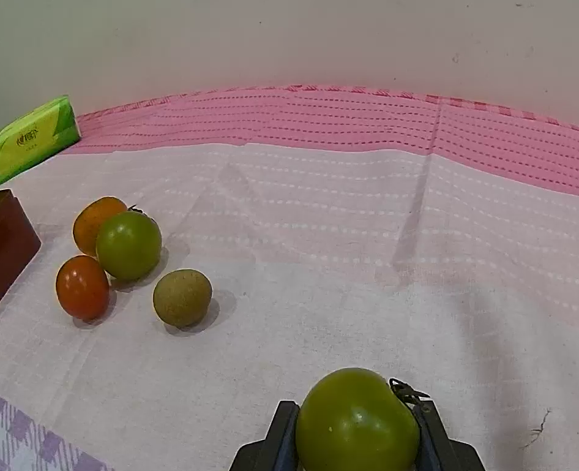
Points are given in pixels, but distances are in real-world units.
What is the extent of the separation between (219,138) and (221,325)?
0.211 m

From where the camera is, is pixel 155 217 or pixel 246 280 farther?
pixel 155 217

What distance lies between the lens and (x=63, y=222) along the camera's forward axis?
26.6 cm

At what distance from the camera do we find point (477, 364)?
0.123m

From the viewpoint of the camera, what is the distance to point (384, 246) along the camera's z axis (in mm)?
183

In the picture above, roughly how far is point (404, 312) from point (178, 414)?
10.0cm

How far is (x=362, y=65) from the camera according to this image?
375mm

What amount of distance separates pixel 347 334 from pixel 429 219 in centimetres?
8.7

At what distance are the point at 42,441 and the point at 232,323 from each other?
0.346ft

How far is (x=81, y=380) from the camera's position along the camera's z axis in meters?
0.145

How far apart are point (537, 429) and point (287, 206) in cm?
17.4

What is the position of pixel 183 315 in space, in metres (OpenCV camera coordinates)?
(-0.045, 0.032, 0.153)

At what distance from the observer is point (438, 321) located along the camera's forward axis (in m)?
0.142

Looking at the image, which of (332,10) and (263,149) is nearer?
(263,149)

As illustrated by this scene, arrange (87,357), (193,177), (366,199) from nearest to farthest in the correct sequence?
1. (87,357)
2. (366,199)
3. (193,177)

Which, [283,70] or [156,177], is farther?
[283,70]

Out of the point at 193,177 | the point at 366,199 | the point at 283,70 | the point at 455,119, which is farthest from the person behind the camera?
the point at 283,70

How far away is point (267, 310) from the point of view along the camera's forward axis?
0.531 ft

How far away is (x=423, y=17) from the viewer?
1.054ft

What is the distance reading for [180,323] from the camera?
155 mm

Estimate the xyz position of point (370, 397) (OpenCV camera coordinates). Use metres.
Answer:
(0.021, 0.043, 0.092)

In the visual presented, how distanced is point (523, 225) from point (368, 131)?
0.152 meters

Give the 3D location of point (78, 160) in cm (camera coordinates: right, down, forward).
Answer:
(-23.8, -9.5, 37.2)
